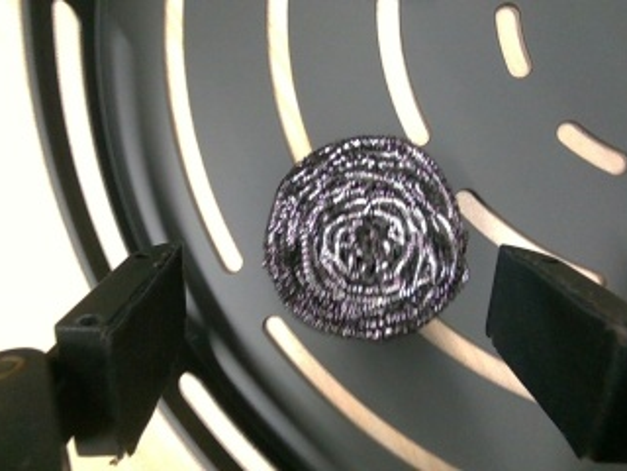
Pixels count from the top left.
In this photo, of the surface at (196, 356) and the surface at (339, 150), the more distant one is the surface at (196, 356).
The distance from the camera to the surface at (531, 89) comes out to fifteen centimetres.
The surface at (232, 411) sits sixteen centimetres from the camera.
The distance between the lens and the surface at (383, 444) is fifteen centimetres.
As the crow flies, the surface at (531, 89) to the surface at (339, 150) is eight centimetres.
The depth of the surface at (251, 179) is sixteen centimetres.
